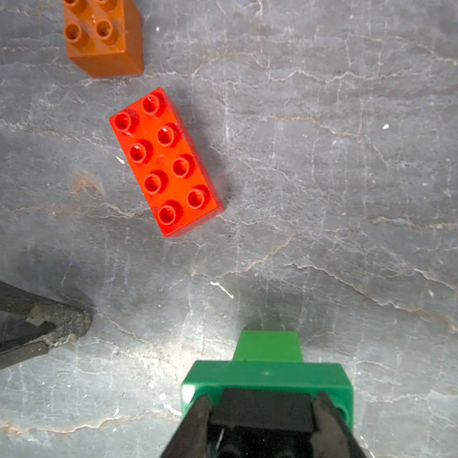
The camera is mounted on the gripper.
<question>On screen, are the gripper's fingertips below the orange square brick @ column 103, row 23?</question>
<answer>Yes.</answer>
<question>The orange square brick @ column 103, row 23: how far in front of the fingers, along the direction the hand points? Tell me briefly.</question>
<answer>Close to 10.8 cm.</answer>
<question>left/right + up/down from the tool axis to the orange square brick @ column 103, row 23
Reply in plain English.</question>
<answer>Needs 8.1 cm to the left and 11.9 cm up to point at the orange square brick @ column 103, row 23.</answer>
